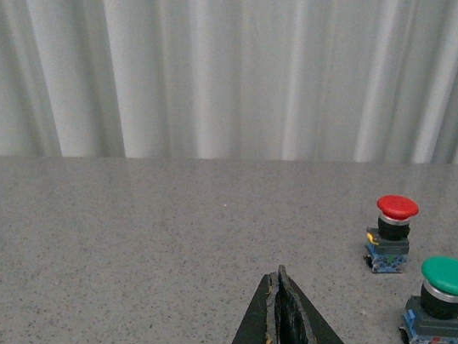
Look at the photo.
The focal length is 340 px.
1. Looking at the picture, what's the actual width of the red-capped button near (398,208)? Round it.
4 centimeters
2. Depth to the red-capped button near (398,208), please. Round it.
32 centimeters
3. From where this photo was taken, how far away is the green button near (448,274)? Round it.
24 centimeters
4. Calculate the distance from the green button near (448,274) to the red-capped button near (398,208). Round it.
10 centimeters
